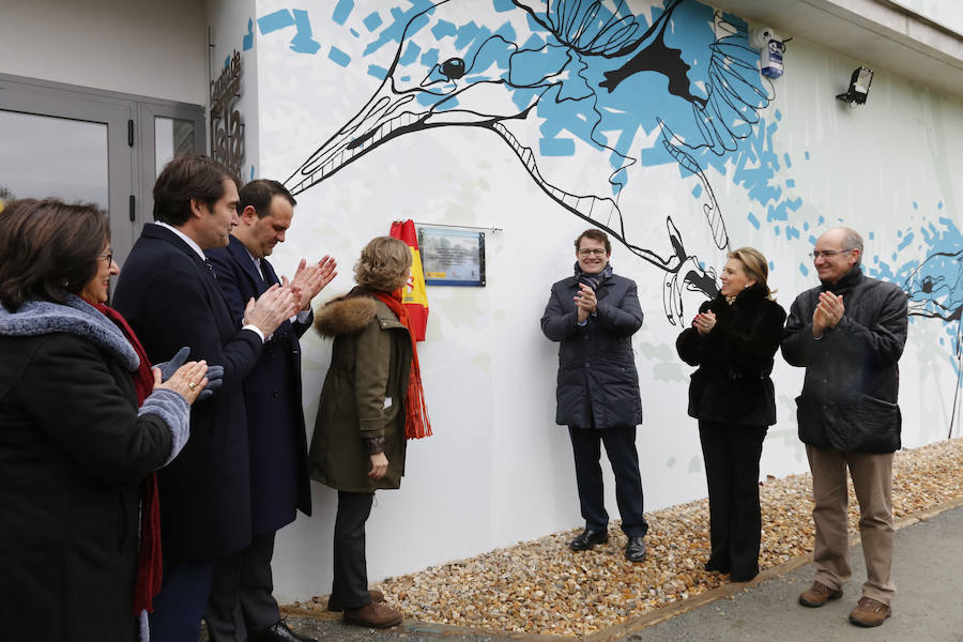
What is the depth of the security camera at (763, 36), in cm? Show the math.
Edge pixels: (748, 37), (781, 37)
Real span ≈ 29.4 cm
Span in the image = 781 − 748 = 33 px
Focal length ≈ 640 px
Distance = focal length × real span / span in the image = 640 × 29.4 / 33 = 570.2 cm
